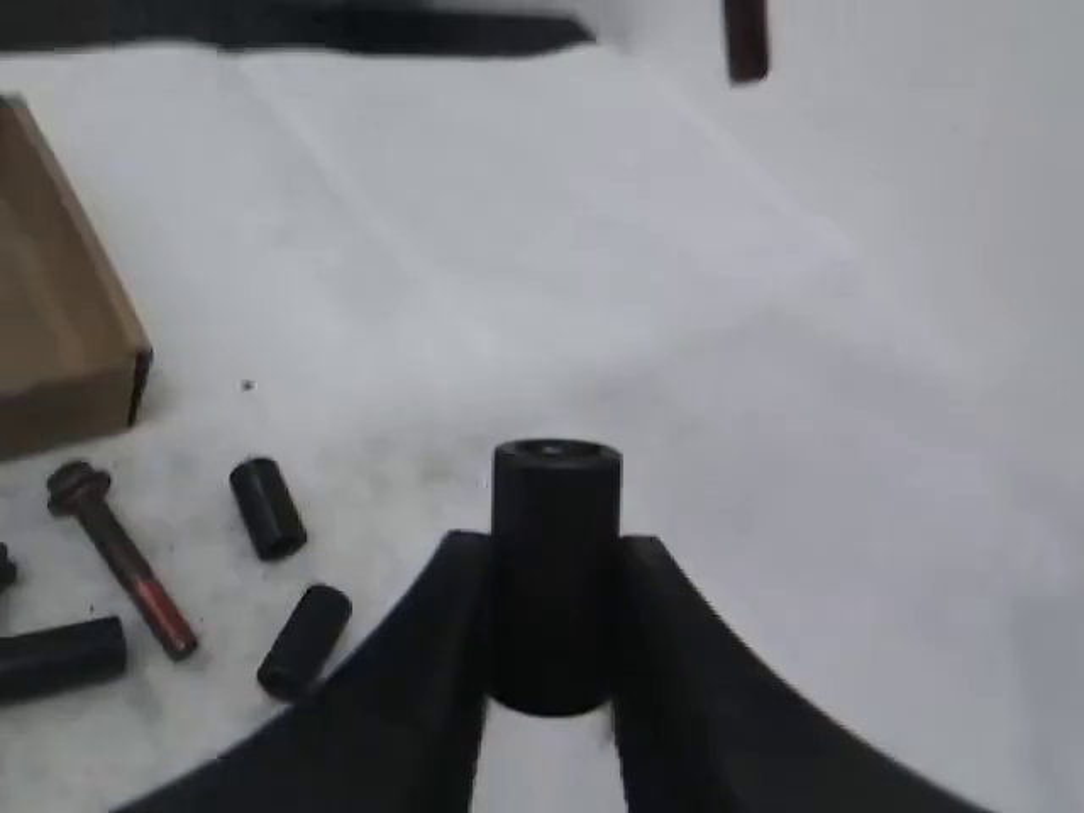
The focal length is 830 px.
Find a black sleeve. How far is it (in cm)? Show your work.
Location: (558, 510)
Edge pixels: (549, 716), (558, 440)
Apparent size = √((558 − 549)² + (716 − 440)²) = 276 px
Real size ≈ 3.5 cm
Depth = focal length × real size / apparent size = 830 × 3.5 / 276 = 10.5 cm
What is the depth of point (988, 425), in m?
0.571
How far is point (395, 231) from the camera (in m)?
0.455
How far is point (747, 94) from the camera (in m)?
0.685
